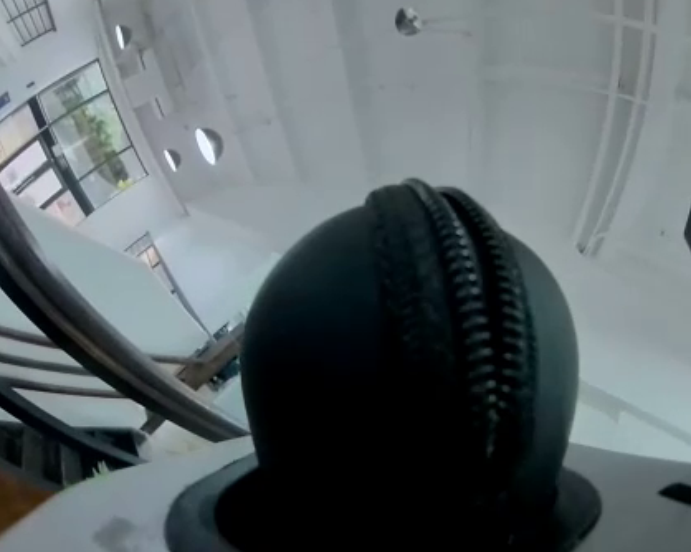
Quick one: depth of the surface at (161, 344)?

About 163 cm.

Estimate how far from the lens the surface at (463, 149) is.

About 211 cm.

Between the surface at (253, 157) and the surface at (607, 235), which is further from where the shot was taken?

The surface at (253, 157).

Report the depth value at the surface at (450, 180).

About 242 cm.

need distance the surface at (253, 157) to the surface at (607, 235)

About 514 cm.

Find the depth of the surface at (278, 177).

About 439 cm.

